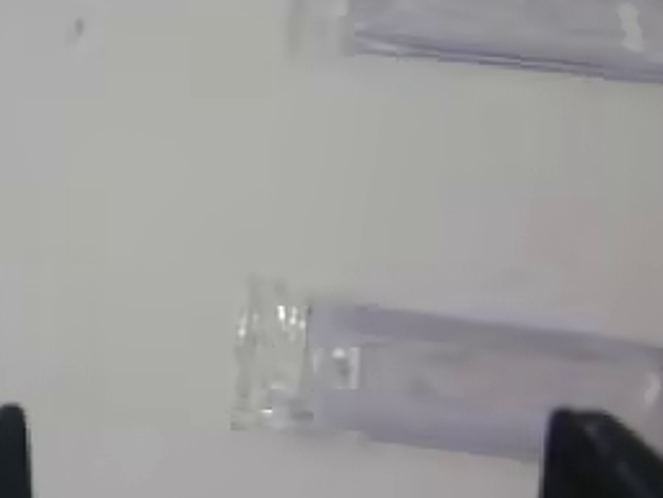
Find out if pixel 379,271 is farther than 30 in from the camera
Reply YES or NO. NO
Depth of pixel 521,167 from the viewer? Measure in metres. Maybe 0.350 m.
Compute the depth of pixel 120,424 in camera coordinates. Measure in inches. It's 12.4 in away.
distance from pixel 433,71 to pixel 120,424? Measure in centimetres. It's about 13.3 cm.
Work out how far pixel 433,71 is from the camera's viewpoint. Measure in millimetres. The camera is 363 mm from pixel 433,71.
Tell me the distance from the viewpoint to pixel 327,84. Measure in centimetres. Depth: 36.0 cm.
